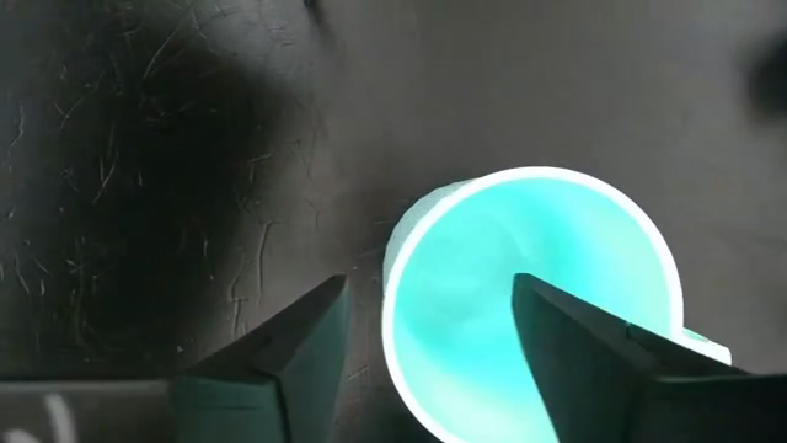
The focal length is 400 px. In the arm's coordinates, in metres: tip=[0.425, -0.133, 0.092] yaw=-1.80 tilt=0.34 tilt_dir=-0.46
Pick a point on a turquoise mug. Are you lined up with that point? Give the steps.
Turquoise mug: pixel (470, 302)
Spot straight below the gripper: (403, 261)
Error right in the picture: about 0.034 m
Error up in the picture: about -0.021 m
Picture right, in the arm's axes = (cos(yaw), sin(yaw)) = (cos(-1.80), sin(-1.80)) = (-0.227, -0.974)
Picture up, in the arm's axes = (-sin(yaw), cos(yaw)) = (0.974, -0.227)
Move = error right * picture right + error up * picture up = 0.034 * (-0.227, -0.974) + (-0.021) * (0.974, -0.227) = (-0.028, -0.028) m
New position = tip + move = (0.425, -0.133) + (-0.028, -0.028) = (0.397, -0.161) m
Length of the move = sqrt((-0.028)^2 + (-0.028)^2) = 0.040 m
Lined up (within 0.02 m)? 0.040 >= 0.02, so no
